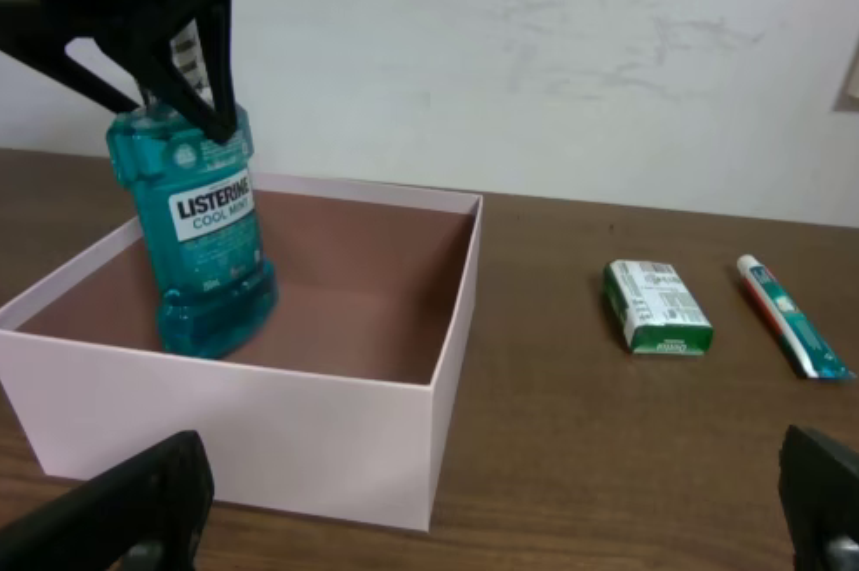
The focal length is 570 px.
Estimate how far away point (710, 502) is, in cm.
29.3
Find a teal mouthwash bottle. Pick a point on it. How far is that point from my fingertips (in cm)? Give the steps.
Where the fingertips would meet: pixel (479, 463), depth ≈ 9.5 cm
Teal mouthwash bottle: pixel (182, 171), depth ≈ 26.9 cm
Ahead = object depth - fingertip depth = 26.9 - 9.5 = 17.4 cm
Right of the fingertips ≈ -14.2 cm
Down from the fingertips ≈ -7.5 cm
Total distance = √(ahead² + right² + down²) = √(17.4² + (-14.2)² + (-7.5)²) = 23.7 cm
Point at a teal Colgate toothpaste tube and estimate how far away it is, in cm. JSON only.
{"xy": [805, 345], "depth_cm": 39.9}
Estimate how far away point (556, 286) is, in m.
0.467
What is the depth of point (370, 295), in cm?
42.9
